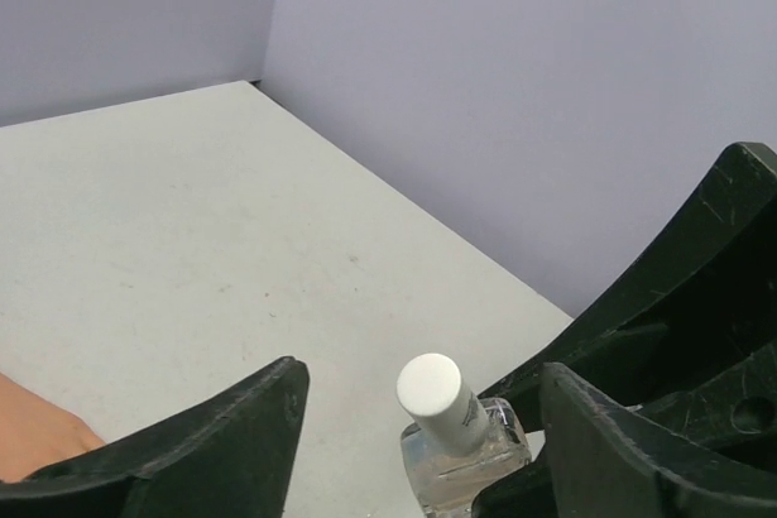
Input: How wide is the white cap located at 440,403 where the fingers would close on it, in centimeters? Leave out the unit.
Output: 1.4
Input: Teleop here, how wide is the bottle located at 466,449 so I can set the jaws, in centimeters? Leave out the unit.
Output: 3.3
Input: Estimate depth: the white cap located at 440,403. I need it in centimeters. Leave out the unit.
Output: 12.0
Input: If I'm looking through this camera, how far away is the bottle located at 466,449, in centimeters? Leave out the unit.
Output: 13.9
